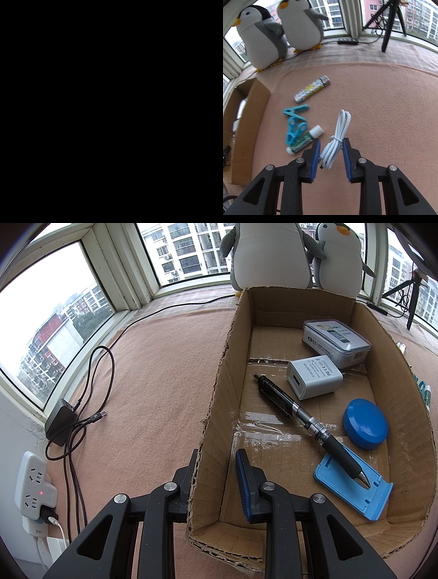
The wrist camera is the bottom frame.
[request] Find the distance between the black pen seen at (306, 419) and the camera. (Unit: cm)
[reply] Looks like 12 cm.
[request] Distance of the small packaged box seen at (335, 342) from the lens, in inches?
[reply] I'd estimate 5 in.
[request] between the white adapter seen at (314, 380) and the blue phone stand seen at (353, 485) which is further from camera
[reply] The white adapter.
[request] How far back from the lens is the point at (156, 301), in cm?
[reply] It's about 40 cm away.
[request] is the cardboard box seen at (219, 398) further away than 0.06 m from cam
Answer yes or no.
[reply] Yes.
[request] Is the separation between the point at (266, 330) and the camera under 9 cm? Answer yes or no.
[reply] No.
